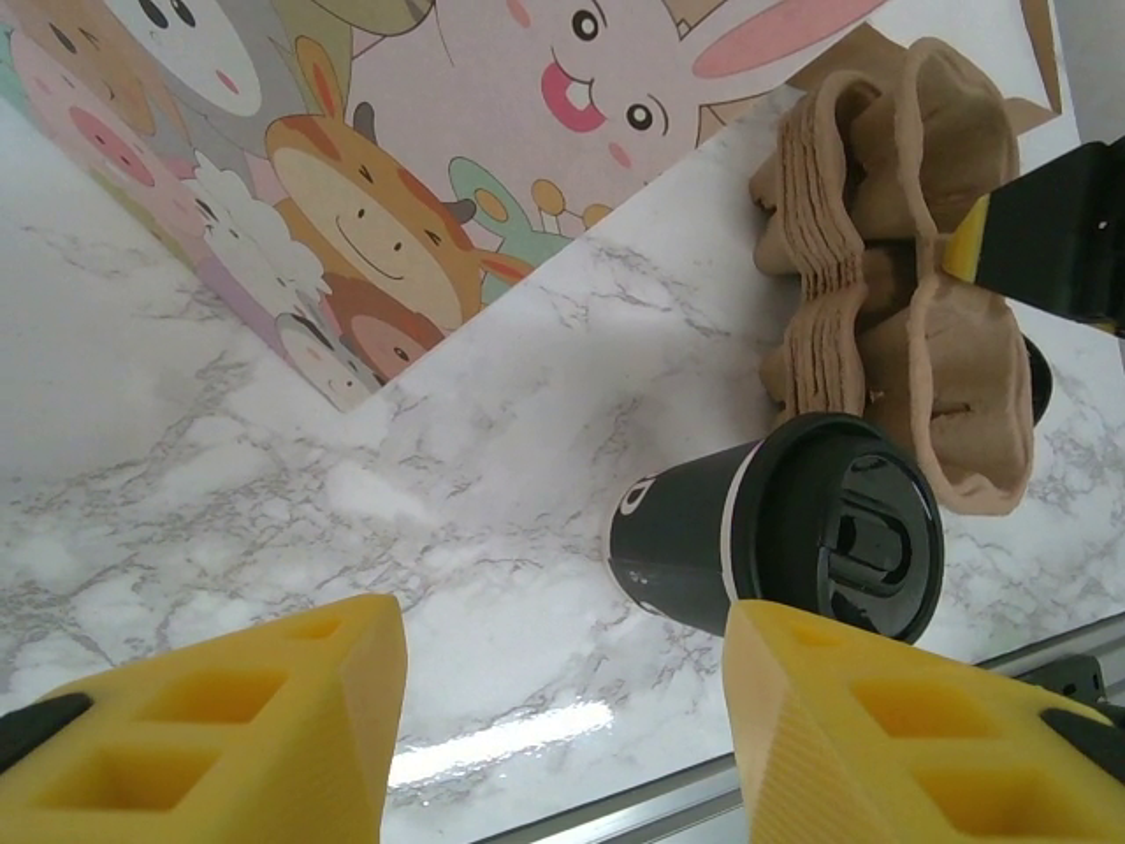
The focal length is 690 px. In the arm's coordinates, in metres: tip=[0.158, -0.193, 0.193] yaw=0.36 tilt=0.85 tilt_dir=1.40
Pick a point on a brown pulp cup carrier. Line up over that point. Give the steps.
Brown pulp cup carrier: pixel (876, 171)
Going straight down, the gripper lands at: (318, 583)
Error right in the picture: about 0.222 m
Error up in the picture: about 0.190 m
Picture right, in the arm's axes = (cos(yaw), sin(yaw)) = (cos(0.36), sin(0.36)) = (0.936, 0.352)
Picture up, in the arm's axes = (-sin(yaw), cos(yaw)) = (-0.352, 0.936)
Move = error right * picture right + error up * picture up = 0.222 * (0.936, 0.352) + 0.190 * (-0.352, 0.936) = (0.141, 0.256) m
New position = tip + move = (0.158, -0.193) + (0.141, 0.256) = (0.299, 0.063) m
Distance to move = sqrt(0.141^2 + 0.256^2) = 0.292 m
Lined up already (within 0.02 m)? 0.292 >= 0.02, so no
